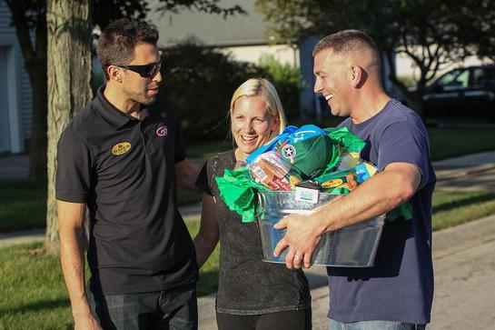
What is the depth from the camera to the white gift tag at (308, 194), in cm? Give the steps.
Edges: (294, 193), (318, 197)
Actual size across the view ≈ 8.6 cm
Apparent size = √((318 − 294)² + (197 − 193)²) = 24 px
Focal length ≈ 940 px
Depth = focal length × actual size / apparent size = 940 × 8.6 / 24 = 336.8 cm
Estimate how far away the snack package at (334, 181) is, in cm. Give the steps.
Edges: (318, 186), (356, 179)
Actual size across the view ≈ 13.8 cm
Apparent size = √((356 − 318)² + (186 − 179)²) = 39 px
Depth = focal length × actual size / apparent size = 940 × 13.8 / 39 = 332.6 cm
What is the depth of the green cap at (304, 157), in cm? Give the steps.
Edges: (280, 154), (332, 154)
Actual size across the view ≈ 18.6 cm
Apparent size = 332 − 280 = 52 px
Depth = focal length × actual size / apparent size = 940 × 18.6 / 52 = 336.2 cm
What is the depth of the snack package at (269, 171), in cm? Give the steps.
Edges: (248, 168), (290, 168)
Actual size across the view ≈ 14.9 cm
Apparent size = 290 − 248 = 42 px
Depth = focal length × actual size / apparent size = 940 × 14.9 / 42 = 333.5 cm
